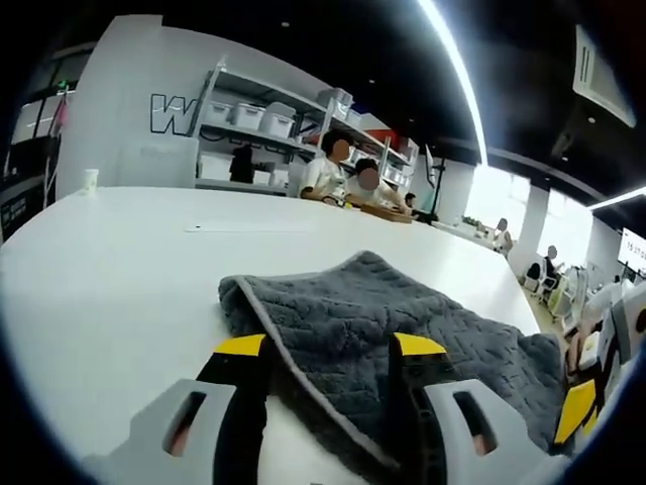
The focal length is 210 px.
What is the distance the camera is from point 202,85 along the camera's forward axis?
1.311 m

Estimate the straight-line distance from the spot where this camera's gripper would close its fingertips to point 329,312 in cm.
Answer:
2.3

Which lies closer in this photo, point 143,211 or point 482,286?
point 482,286

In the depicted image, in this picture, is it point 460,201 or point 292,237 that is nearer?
point 292,237

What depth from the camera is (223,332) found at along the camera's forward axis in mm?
151

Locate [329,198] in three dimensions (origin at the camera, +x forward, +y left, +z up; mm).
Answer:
(1335, -18, 276)

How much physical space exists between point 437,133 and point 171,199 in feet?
16.722

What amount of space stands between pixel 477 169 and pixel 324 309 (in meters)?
5.325

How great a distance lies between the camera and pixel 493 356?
13.9cm

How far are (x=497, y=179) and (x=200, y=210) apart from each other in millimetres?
5278

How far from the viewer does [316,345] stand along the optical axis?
12.4cm

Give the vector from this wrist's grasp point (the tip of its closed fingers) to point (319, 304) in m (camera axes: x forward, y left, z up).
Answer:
(0.027, 0.003, 0.005)

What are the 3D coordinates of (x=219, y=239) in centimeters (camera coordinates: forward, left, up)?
(35.5, 19.5, 0.4)

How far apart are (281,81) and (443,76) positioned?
2.295 metres

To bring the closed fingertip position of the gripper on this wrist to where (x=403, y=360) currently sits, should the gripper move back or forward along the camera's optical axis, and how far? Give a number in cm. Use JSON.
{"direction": "back", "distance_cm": 5.0}

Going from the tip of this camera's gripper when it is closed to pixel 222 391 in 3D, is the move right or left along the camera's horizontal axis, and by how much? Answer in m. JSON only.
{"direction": "left", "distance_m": 0.033}

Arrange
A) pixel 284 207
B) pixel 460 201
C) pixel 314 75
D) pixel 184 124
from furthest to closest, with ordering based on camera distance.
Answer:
1. pixel 460 201
2. pixel 314 75
3. pixel 184 124
4. pixel 284 207

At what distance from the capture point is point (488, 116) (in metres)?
2.369

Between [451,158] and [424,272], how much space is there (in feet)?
16.768

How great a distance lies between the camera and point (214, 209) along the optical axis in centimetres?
60.5

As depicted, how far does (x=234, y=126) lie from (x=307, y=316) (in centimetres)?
179.0

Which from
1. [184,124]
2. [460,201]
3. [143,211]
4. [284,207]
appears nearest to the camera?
[143,211]

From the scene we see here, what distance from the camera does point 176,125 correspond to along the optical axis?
56.45 inches

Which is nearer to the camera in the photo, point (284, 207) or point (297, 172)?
point (284, 207)

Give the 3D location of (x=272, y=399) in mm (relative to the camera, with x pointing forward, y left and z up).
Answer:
(103, 34, -97)

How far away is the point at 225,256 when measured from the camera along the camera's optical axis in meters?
0.296

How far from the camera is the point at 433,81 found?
2.185 m
